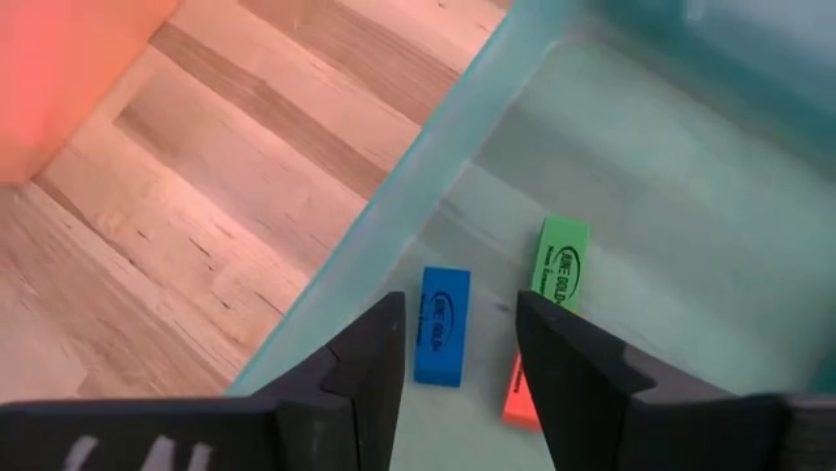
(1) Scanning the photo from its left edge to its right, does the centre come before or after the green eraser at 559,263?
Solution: before
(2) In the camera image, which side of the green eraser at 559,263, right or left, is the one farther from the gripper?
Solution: right
